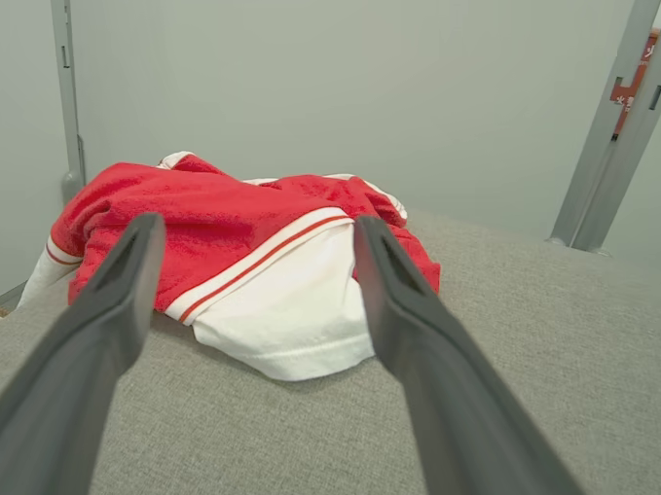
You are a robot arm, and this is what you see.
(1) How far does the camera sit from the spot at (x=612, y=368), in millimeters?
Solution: roughly 351 mm
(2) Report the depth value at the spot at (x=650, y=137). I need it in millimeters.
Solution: roughly 752 mm
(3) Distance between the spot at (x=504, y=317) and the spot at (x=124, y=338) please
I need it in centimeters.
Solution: roughly 34.6 cm
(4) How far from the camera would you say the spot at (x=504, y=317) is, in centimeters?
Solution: roughly 38.2 cm
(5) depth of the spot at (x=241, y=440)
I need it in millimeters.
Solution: roughly 264 mm
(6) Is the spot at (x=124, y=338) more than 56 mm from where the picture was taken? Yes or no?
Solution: yes
